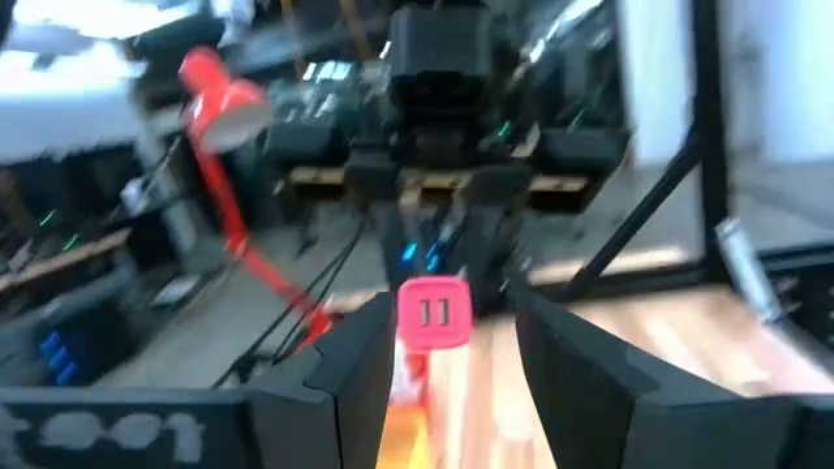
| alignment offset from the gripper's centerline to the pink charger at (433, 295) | 0.4 cm left / 3.8 cm down |
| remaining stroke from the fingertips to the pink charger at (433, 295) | 8.2 cm |
